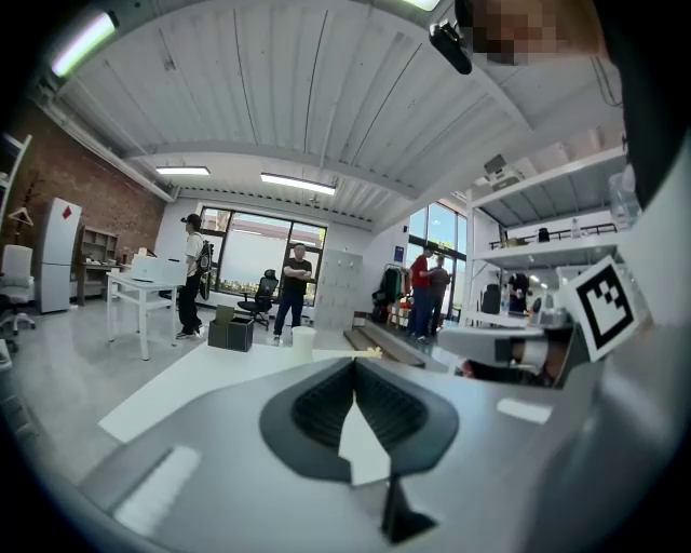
Q: How far is the spot at (352, 198) away from the vase seen at (303, 340) in feet?
A: Approximately 11.1ft.
Q: Quick sanity check: the spot at (393, 241) more than 7ft out from the camera? Return a boolean.
A: True
Q: Figure out the depth difference between the spot at (352, 198) and the closer spot at (327, 169)
Use feet.
A: Approximately 3.8ft.
Q: Would you say the spot at (286, 166) is behind the vase seen at (303, 340), depth-wise, from the camera's view? Return a boolean.
A: True
Q: What is the distance between the camera and the spot at (290, 132) in feet?
A: Approximately 5.2ft.
